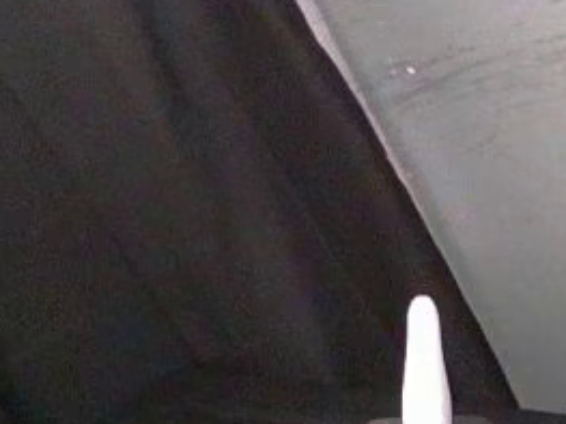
(1) What's the distance from my viewpoint to the spot at (41, 110)? (Unit: cm) Tell me briefly.
Solution: 88.9 centimetres, roughly.
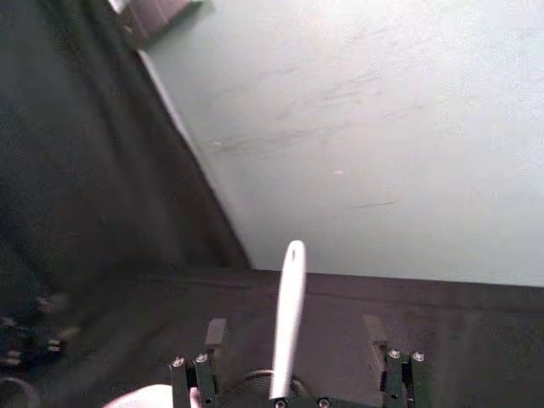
(2) What's the distance from my viewpoint to the spot at (219, 202)? (Unit: cm) Tell me briefly.
Solution: 103.0 centimetres, roughly.
